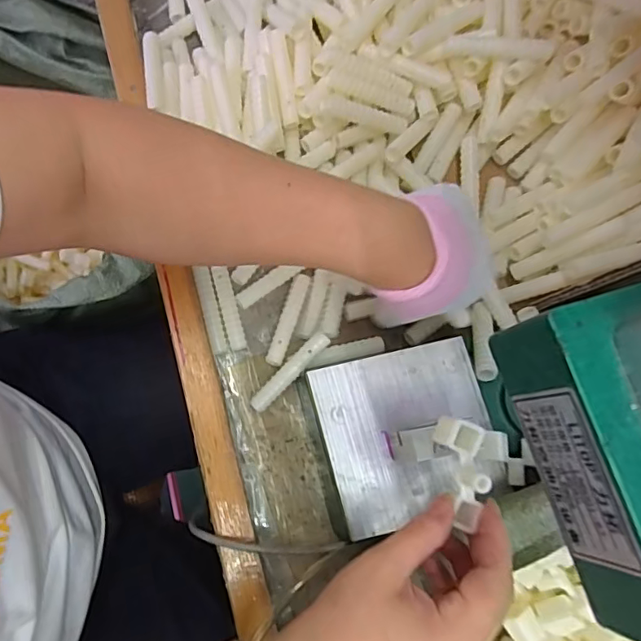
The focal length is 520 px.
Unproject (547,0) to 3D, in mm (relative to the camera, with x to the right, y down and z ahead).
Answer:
(174, -258, 481)

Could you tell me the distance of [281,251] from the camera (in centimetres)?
30.3

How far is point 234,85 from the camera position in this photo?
457 millimetres

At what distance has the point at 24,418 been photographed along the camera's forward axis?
37.2 centimetres

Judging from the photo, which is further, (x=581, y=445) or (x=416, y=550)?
(x=416, y=550)

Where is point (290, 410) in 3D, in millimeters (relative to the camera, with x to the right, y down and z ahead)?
(-29, 75, 425)

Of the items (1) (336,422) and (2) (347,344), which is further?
(2) (347,344)

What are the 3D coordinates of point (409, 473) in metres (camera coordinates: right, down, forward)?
(0.057, 0.109, 0.383)

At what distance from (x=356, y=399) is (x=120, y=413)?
227mm

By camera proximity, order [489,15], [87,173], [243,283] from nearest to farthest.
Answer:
[87,173], [243,283], [489,15]

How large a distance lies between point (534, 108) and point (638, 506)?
0.396 meters

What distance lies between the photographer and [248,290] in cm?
43.4

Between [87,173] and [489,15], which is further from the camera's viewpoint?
[489,15]

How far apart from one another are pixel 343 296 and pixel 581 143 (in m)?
0.225

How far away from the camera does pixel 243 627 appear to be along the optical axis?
361mm

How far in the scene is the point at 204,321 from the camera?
16.34 inches

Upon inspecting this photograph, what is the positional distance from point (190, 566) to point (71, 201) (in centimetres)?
44.2

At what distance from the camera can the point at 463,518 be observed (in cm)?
31.6

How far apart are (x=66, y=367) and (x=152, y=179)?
288mm

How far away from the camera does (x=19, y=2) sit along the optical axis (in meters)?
0.611

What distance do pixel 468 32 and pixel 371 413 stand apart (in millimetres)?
319

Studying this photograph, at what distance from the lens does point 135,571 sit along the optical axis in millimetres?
529

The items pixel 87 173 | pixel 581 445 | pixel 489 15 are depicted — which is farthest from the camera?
pixel 489 15
